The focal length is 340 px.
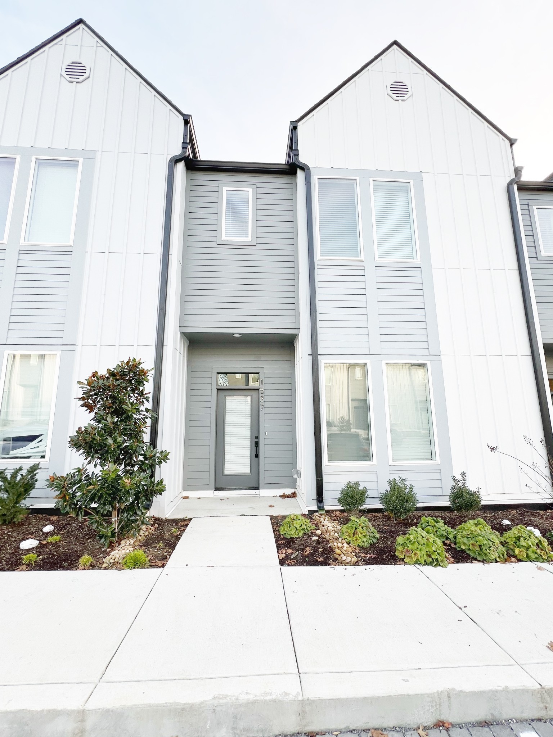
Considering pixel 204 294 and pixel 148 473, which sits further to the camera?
pixel 204 294

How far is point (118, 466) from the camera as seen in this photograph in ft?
14.4

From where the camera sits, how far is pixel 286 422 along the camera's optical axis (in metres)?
7.10

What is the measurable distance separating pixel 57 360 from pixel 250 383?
3.54 metres

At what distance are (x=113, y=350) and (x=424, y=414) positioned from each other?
5713 mm

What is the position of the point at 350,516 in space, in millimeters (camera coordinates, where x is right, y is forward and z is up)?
(1144, 5227, -2295)

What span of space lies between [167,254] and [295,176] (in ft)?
10.7

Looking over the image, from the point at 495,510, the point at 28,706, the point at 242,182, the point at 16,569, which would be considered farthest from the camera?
the point at 242,182

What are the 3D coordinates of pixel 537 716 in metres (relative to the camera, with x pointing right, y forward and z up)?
(1.61, 2.09, -2.15)

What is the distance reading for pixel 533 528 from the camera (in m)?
4.84

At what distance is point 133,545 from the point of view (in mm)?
4293

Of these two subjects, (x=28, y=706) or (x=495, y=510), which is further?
(x=495, y=510)

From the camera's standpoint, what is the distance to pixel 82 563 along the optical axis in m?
3.82

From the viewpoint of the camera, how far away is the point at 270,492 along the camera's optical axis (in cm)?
685

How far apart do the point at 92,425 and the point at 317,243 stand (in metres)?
5.05

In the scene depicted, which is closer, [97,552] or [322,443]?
[97,552]

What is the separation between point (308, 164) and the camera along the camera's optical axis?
678 cm

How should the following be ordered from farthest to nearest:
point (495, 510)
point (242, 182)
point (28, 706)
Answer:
point (242, 182)
point (495, 510)
point (28, 706)

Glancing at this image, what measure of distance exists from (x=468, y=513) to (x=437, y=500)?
0.51 metres

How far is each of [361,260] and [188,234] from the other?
3.50 metres

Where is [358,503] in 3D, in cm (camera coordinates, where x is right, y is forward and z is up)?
(134, 552, -221)

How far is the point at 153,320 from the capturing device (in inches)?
237

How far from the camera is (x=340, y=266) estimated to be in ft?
21.6
